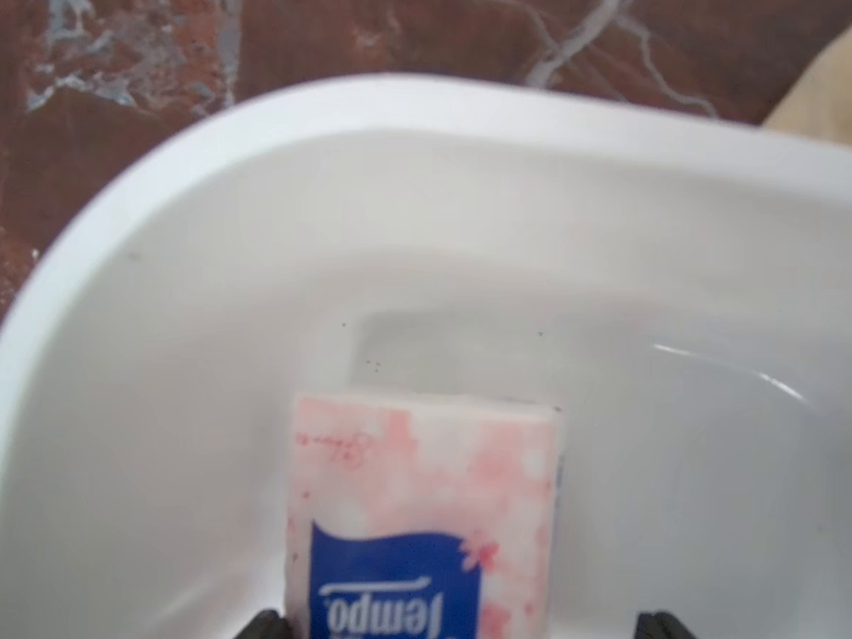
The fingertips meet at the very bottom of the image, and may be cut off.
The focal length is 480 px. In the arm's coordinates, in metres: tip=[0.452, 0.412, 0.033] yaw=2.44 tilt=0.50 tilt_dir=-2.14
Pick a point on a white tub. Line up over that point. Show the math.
White tub: pixel (771, 418)
Going straight down, the gripper lands at: (465, 629)
Gap right in the image ≈ 0.068 m
Gap up in the image ≈ 0.039 m
Image right, in the arm's axes = (cos(yaw), sin(yaw)) = (cos(2.44), sin(2.44)) = (-0.764, 0.645)
Image up, in the arm's axes = (-sin(yaw), cos(yaw)) = (-0.645, -0.764)
Move = gap right × image right + gap up × image up = 0.068 × (-0.764, 0.645) + 0.039 × (-0.645, -0.764) = (-0.077, 0.014) m
New position = tip + move = (0.452, 0.412) + (-0.077, 0.014) = (0.375, 0.426) m
Length of the move = √((-0.077)² + 0.014²) = 0.078 m
Lined up to begin with (within 0.02 m)? 0.078 ≥ 0.02, so no
